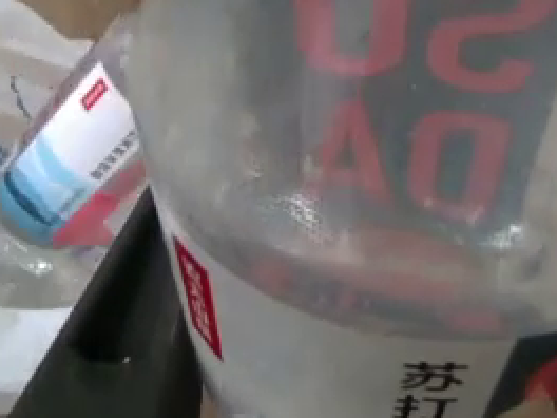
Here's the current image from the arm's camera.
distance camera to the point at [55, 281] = 14.8 inches
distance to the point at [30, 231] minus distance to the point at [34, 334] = 2.1 inches
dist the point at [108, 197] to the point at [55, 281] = 3.2 inches
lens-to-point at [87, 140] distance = 11.5 inches
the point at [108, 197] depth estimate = 12.6 inches
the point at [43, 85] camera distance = 15.1 inches
